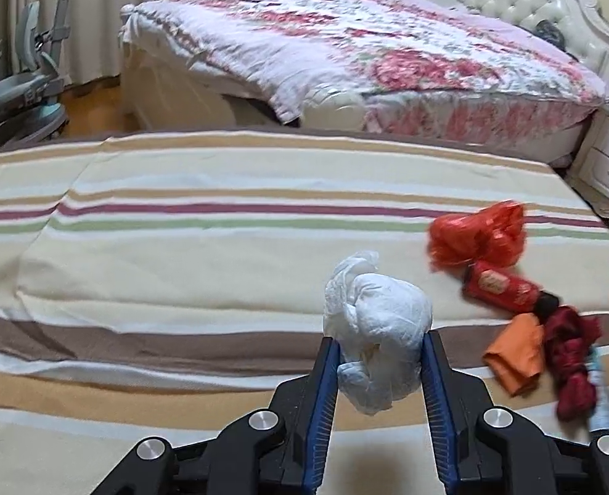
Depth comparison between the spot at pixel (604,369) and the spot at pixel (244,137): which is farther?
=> the spot at pixel (244,137)
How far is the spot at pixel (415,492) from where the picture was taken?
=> 143 mm
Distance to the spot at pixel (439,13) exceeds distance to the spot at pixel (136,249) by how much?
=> 1519 mm
